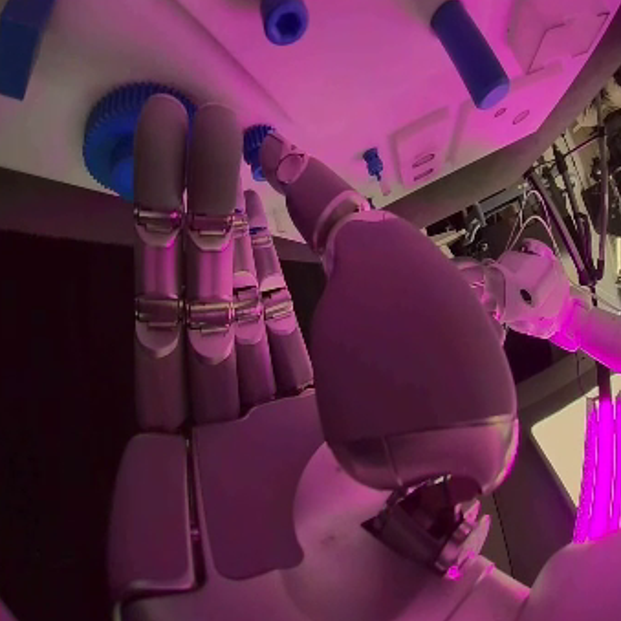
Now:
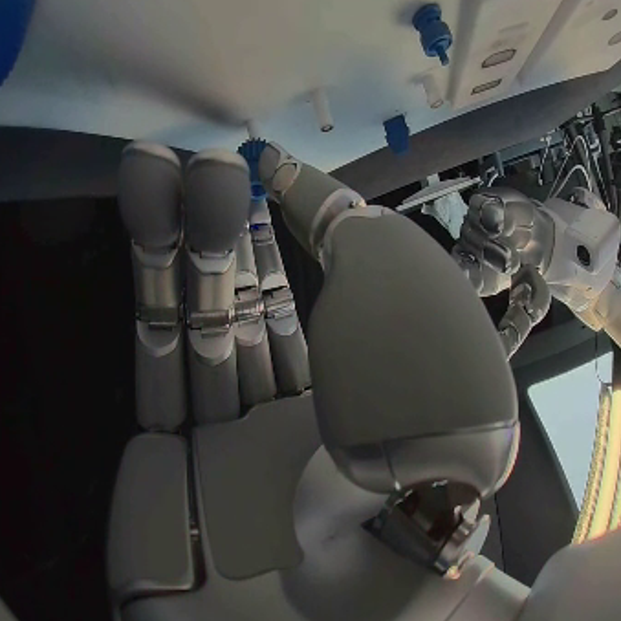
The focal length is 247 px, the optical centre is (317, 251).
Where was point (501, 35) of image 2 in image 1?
[418, 151]
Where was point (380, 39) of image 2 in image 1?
[345, 168]
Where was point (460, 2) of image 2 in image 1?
[388, 142]
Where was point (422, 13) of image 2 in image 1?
[366, 154]
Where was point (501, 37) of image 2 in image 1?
[419, 151]
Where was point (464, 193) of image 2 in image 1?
[452, 245]
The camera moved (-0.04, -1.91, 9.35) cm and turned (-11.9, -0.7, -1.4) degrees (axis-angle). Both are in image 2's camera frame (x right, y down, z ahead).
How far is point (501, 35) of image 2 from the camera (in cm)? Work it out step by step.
Match in image 1: (418, 151)
Lens distortion: too large to triangulate
Depth by eye ~ 8.8 cm
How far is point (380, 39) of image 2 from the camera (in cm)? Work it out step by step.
Match in image 1: (345, 168)
Lens distortion: too large to triangulate
Depth by eye ~ 9.6 cm
